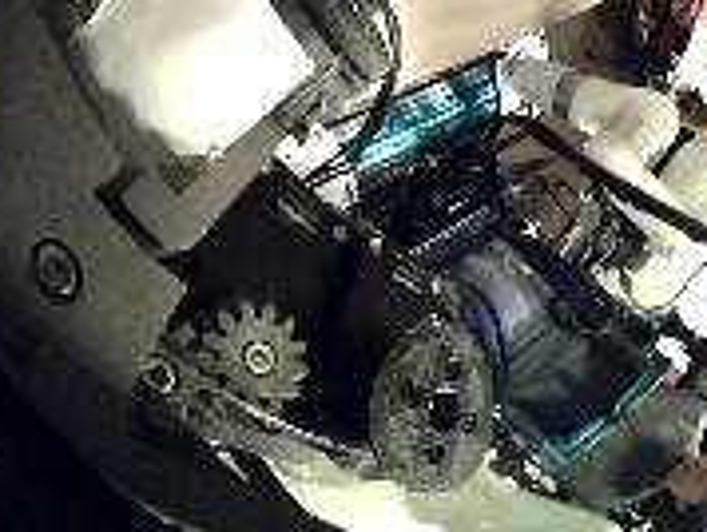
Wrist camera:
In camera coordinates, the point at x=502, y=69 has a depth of 17 in.
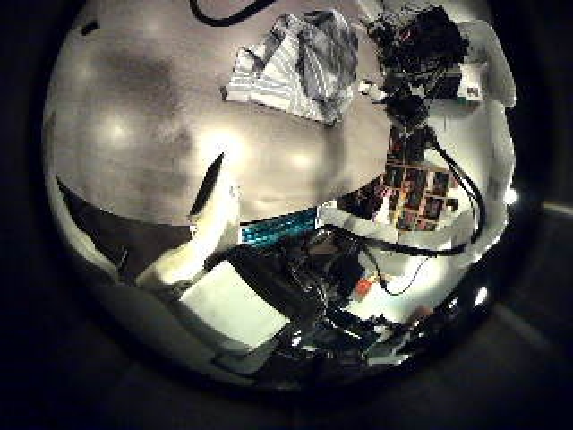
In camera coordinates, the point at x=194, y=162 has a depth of 8 in.
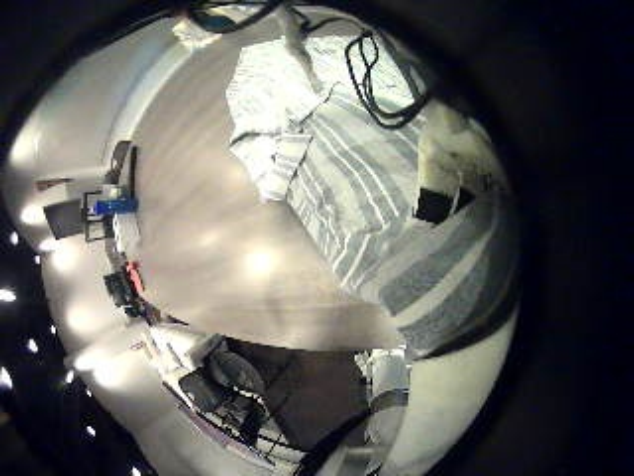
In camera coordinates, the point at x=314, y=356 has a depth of 46 in.
